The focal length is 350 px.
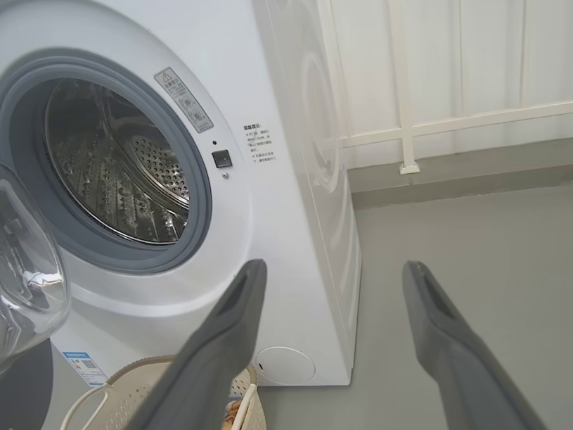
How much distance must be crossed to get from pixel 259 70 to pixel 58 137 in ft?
1.48

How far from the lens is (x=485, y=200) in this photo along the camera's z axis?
3.598 feet

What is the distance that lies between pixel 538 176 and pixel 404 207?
0.44 m

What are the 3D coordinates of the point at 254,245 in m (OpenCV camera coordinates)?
(-0.045, 0.043, 0.498)

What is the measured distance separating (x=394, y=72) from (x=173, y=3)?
0.96 metres

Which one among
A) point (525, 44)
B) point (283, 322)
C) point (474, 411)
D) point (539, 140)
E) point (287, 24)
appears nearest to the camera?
point (474, 411)

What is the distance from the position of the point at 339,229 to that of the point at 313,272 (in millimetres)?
184

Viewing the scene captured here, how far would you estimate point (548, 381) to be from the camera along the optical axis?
0.51 meters

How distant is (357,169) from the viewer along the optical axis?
139.7 cm

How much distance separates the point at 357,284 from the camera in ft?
2.66

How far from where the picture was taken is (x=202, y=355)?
0.07 m

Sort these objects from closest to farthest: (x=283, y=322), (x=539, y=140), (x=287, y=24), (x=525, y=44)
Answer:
(x=287, y=24), (x=283, y=322), (x=525, y=44), (x=539, y=140)

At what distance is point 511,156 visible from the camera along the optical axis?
1.18m

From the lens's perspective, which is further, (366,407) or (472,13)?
(472,13)

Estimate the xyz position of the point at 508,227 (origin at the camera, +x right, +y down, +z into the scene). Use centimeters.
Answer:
(62.8, 3.3, 92.5)

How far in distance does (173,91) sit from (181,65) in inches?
1.39

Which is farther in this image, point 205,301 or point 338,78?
point 338,78

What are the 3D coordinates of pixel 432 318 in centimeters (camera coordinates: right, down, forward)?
(3.5, 2.5, 7.8)

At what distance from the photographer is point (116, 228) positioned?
0.68m

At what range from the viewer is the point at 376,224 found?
1152mm

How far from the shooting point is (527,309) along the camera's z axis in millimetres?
658

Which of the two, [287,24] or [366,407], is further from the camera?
[366,407]

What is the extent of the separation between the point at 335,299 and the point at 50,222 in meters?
0.47
